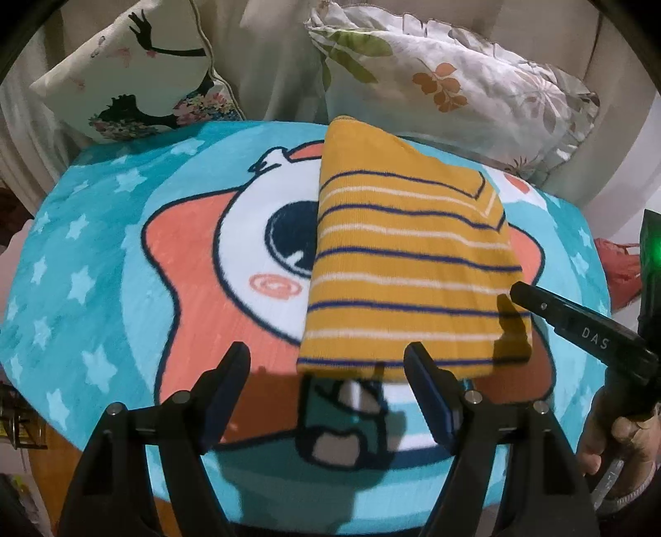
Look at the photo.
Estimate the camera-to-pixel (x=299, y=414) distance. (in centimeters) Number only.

17.9

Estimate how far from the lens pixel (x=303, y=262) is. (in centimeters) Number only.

23.7

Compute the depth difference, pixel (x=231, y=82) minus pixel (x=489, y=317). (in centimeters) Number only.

12.9

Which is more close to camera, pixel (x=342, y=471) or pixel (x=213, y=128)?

pixel (x=342, y=471)

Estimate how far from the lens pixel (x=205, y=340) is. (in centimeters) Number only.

19.6

